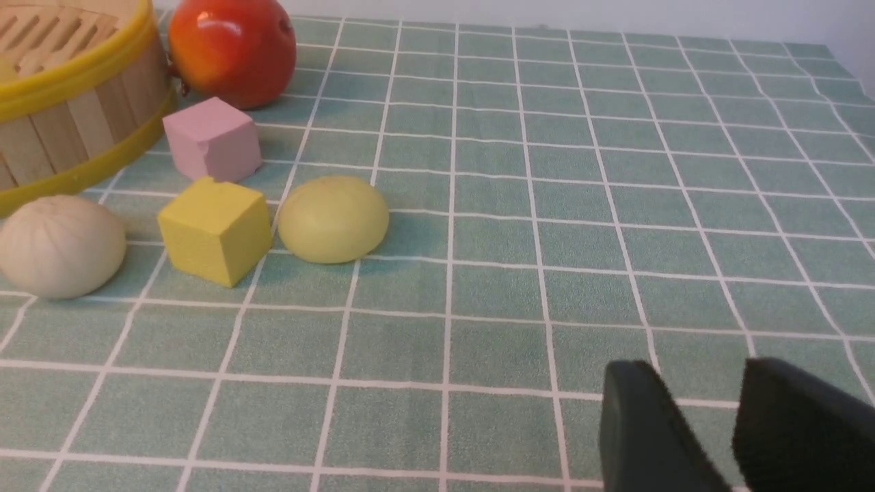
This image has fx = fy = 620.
The camera sees the yellow cube at a depth of 28 cm.
Side to side, the width of the yellow-green bun at (332, 219) is about 6 cm.
To fit around the yellow cube, the fingers should spread 5 cm.
Of the pair the off-white bun at (60, 245) and the steamer basket, the one farther out is the steamer basket.
